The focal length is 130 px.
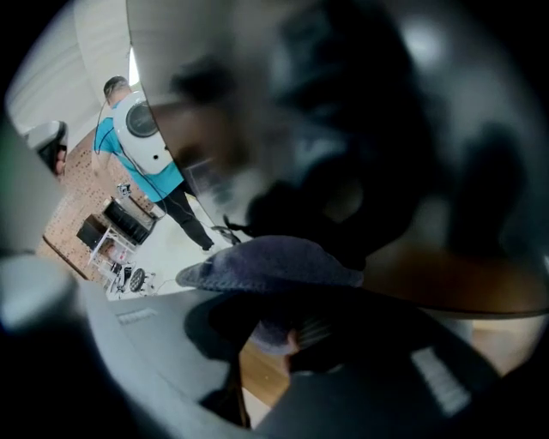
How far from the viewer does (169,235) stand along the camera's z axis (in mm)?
1776

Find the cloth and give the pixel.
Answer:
(274,261)
